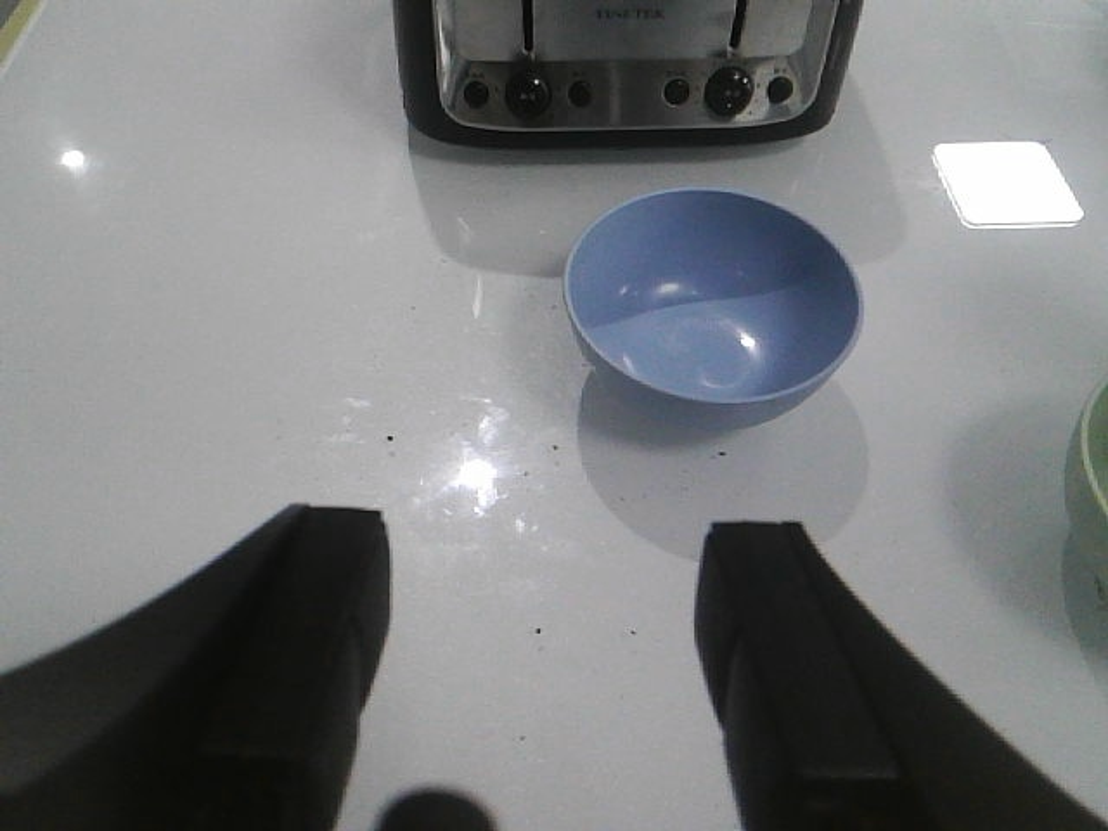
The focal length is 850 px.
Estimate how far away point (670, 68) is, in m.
0.487
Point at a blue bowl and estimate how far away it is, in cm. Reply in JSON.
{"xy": [710, 295], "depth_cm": 44.8}
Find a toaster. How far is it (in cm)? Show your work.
Pixel: (502, 73)
Edge pixels: (400, 73), (843, 73)
Size in the image = 843 - 400 = 443 px
Actual size ~ 25.6 cm
Depth = focal length * actual size / size in the image = 850 * 25.6 / 443 = 49.1 cm
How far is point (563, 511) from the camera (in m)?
0.379
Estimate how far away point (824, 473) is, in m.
0.392
